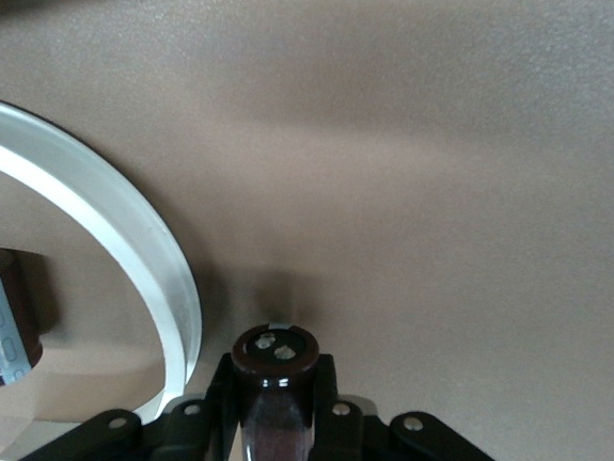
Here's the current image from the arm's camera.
Q: Measure how far pixel 172,200 and the dark brown cylindrical electrolytic capacitor @ 274,387 are from each other. Give it in cm. Tell me briefly.
A: Roughly 7.2 cm.
Q: What is the distance between pixel 287,50 and pixel 492,106, measured point to point? Give it in cm. Answer in a sentence.
A: I get 6.3 cm.
Q: The dark brown cylindrical electrolytic capacitor @ 274,387 — depth? Give it in cm. Tell me briefly.
A: Roughly 12.8 cm from the viewpoint.
Q: how far between pixel 48,191 and pixel 42,364
Give it in cm. Tell me briefly.
A: Straight line: 10.7 cm.
Q: how much further is pixel 172,200 than pixel 76,210 from the cam
Give it in cm. Tell me briefly.
A: Close to 2.4 cm.
Q: distance from camera to pixel 48,191? Give it in cm. Tell me briefly.
A: Approximately 11.7 cm.
Q: What distance is pixel 287,50 from the camera at? Give it in cm. Tell me briefly.
A: 12.0 cm from the camera.
Q: Given 7 cm, is pixel 42,364 nearer the camera than that?
A: nope
